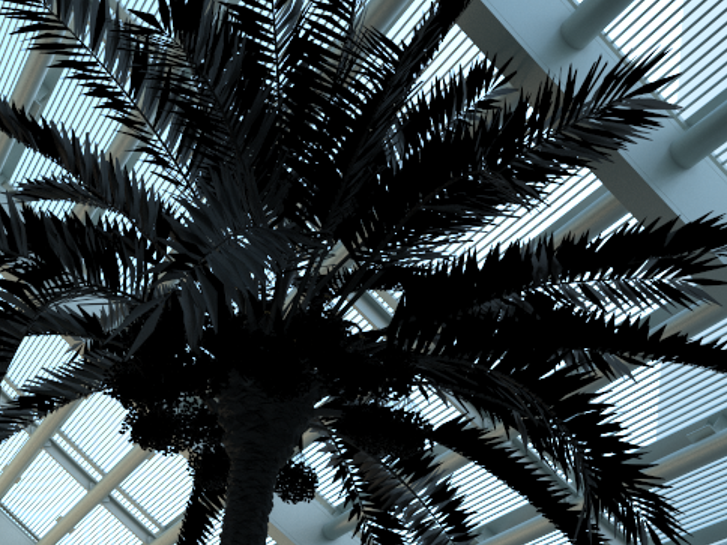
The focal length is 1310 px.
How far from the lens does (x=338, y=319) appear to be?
7.01 meters

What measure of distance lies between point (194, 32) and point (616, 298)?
119 inches

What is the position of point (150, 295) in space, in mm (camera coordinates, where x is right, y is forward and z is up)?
(-1035, 6531, -101)

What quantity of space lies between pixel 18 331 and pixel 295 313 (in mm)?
1918

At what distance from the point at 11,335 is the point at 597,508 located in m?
2.59

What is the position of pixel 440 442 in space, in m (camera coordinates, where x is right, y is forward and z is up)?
(0.45, 7.57, -0.95)

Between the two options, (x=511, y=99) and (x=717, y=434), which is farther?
(x=717, y=434)

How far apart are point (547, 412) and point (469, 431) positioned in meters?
1.01

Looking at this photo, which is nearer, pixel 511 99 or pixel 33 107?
pixel 511 99

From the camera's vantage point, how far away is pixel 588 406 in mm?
6066

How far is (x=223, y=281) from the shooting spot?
5199mm

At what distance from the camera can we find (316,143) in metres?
6.46

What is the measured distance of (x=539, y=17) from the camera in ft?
27.5

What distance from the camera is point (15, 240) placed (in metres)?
6.76

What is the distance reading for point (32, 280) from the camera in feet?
18.1

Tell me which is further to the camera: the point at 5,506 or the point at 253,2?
the point at 5,506

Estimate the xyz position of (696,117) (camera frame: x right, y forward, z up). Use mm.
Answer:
(2014, 8711, 884)

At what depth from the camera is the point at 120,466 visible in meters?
14.6

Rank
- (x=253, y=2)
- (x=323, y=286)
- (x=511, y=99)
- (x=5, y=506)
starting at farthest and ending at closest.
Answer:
(x=5, y=506)
(x=511, y=99)
(x=323, y=286)
(x=253, y=2)

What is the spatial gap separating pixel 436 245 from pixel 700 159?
7.43ft

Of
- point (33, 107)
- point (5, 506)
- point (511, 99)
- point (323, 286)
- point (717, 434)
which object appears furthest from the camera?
point (5, 506)

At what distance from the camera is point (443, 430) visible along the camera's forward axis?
7.37 meters

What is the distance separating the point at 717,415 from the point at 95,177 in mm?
5375
